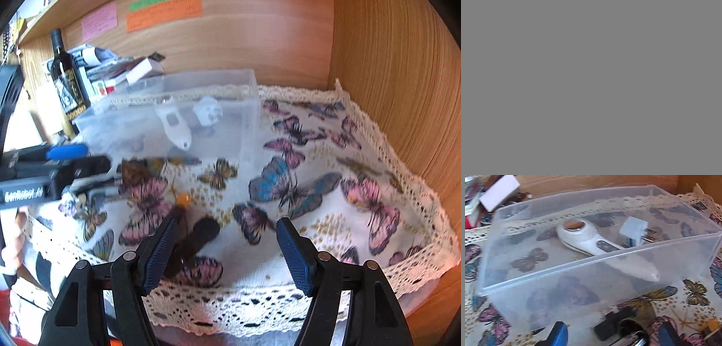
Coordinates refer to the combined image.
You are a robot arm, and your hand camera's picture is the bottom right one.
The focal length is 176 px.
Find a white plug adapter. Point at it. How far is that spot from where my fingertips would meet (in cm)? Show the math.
Where the fingertips would meet: at (612, 325), depth ≈ 13.1 cm
White plug adapter: at (632, 233), depth ≈ 23.5 cm
Ahead = object depth - fingertip depth = 23.5 - 13.1 = 10.4 cm
Right of the fingertips ≈ 2.7 cm
Down from the fingertips ≈ -9.9 cm
Distance = √(ahead² + right² + down²) = √(10.4² + 2.7² + (-9.9)²) = 14.6 cm
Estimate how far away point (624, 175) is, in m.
0.375
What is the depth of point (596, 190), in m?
0.235
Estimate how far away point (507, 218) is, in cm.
22.8
